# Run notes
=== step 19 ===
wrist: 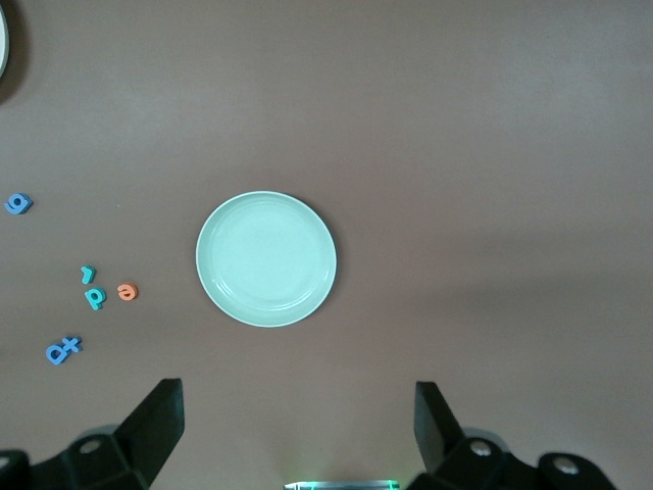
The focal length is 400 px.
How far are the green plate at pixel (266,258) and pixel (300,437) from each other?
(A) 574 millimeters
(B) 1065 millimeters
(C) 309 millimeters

C

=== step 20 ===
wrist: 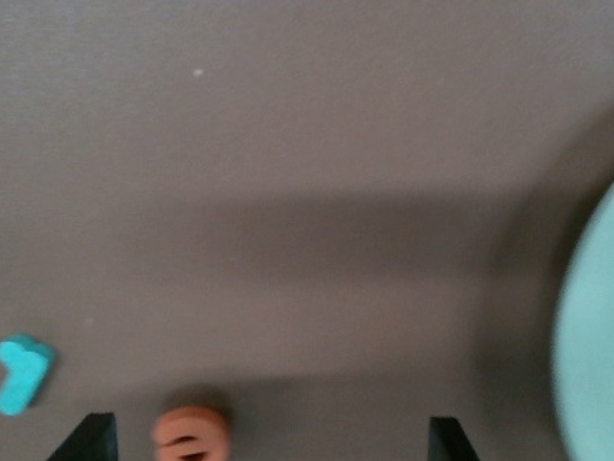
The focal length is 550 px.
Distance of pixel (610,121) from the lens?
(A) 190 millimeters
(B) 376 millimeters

A

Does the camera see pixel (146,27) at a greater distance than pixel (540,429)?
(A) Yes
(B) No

B

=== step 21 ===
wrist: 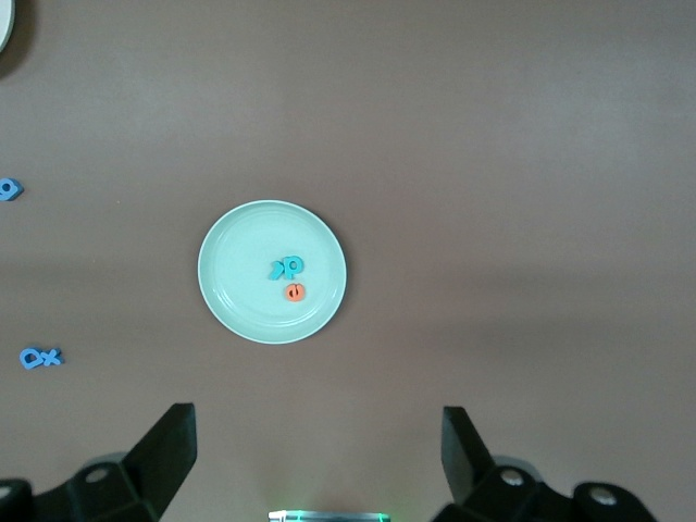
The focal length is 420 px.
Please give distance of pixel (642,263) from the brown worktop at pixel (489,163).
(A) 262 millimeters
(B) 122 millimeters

A

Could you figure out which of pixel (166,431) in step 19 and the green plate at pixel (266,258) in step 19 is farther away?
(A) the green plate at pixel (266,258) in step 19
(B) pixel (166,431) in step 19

A

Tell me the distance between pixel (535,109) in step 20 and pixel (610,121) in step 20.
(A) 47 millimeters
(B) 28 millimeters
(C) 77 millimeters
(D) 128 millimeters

B

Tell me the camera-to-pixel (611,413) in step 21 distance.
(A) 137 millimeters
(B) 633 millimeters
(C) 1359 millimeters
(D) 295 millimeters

B

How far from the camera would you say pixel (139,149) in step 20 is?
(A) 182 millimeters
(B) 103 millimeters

A

